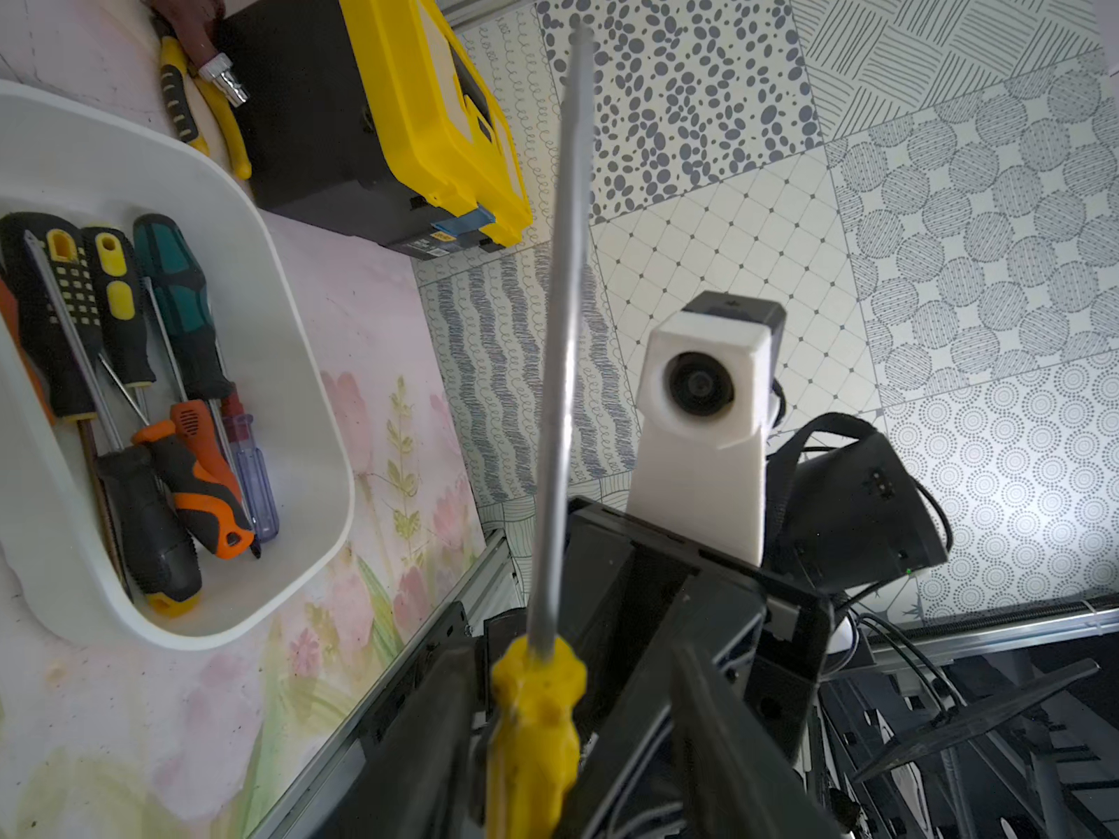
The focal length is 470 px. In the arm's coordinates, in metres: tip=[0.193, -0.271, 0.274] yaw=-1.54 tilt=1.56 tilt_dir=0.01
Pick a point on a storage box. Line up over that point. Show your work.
Storage box: pixel (24, 149)
Going straight down, the gripper lands at: (573, 674)
Gap right in the image ~ -0.172 m
Gap up in the image ~ 0.188 m
Image right, in the arm's axes = (cos(yaw), sin(yaw)) = (cos(-1.54), sin(-1.54)) = (0.031, -1.000)
Image up, in the arm's axes = (-sin(yaw), cos(yaw)) = (1.000, 0.031)
Move = gap right * image right + gap up * image up = -0.172 * (0.031, -1.000) + 0.188 * (1.000, 0.031) = (0.183, 0.178) m
Target = tip + move = (0.193, -0.271) + (0.183, 0.178) = (0.376, -0.093) m
Distance to move = sqrt(0.183**2 + 0.178**2) = 0.255 m
Lined up before the move (within 0.02 m)? 0.255 >= 0.02, so no
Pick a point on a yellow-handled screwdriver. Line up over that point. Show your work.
Yellow-handled screwdriver: pixel (542, 773)
Going straight down, the gripper lands at: (573, 674)
Gap right in the image ~ 0.005 m (as if seen from straight overhead; perspective puts the point's pixel left of the landing spot)
Gap up in the image ~ -0.013 m
Image right, in the arm's axes = (cos(yaw), sin(yaw)) = (cos(-1.54), sin(-1.54)) = (0.031, -1.000)
Image up, in the arm's axes = (-sin(yaw), cos(yaw)) = (1.000, 0.031)
Move = gap right * image right + gap up * image up = 0.005 * (0.031, -1.000) + (-0.013) * (1.000, 0.031) = (-0.013, -0.005) m
Target = tip + move = (0.193, -0.271) + (-0.013, -0.005) = (0.180, -0.276) m
Distance to move = sqrt((-0.013)**2 + (-0.005)**2) = 0.014 m
Lined up before the move (within 0.02 m)? 0.014 < 0.02, so yes
